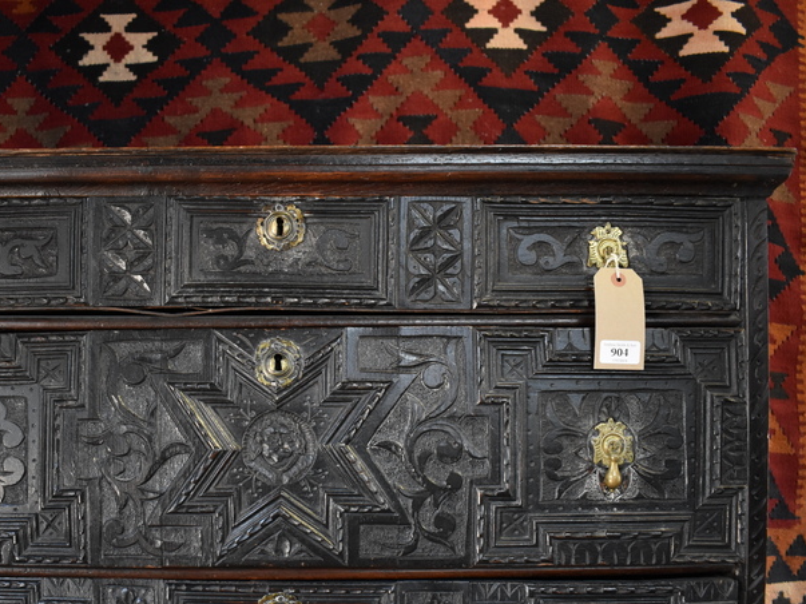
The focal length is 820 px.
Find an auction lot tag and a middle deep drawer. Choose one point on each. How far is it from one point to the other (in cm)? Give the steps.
Auction lot tag: pixel (619, 320), depth ≈ 81.3 cm
Middle deep drawer: pixel (286, 446), depth ≈ 83.5 cm
Gap in the image plane ≈ 35.3 cm
Depth gap = 83.5 - 81.3 = 2.2 cm
Distance = √(gap in the image plane² + depth gap²) = √(35.3² + 2.2²) = 35.4 cm
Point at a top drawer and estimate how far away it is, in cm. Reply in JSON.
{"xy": [280, 255], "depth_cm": 84.3}
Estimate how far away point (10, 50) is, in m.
1.26
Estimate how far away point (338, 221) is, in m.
0.84
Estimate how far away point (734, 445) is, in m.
0.83
